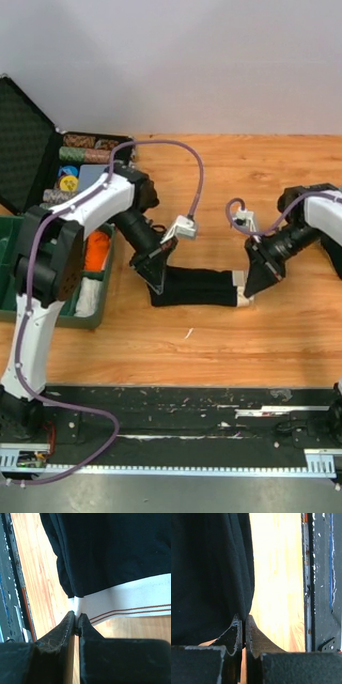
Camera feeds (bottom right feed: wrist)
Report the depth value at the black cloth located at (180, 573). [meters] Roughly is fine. The black cloth located at (180, 573) sits about 0.16 meters away.
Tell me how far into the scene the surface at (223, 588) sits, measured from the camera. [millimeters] About 179 millimeters from the camera.
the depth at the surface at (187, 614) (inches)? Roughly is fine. It's about 7 inches away.
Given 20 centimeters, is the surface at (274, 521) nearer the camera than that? No
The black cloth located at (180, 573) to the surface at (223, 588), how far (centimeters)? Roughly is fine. I get 5 centimeters.
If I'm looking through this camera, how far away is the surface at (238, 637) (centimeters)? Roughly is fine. Roughly 9 centimeters.
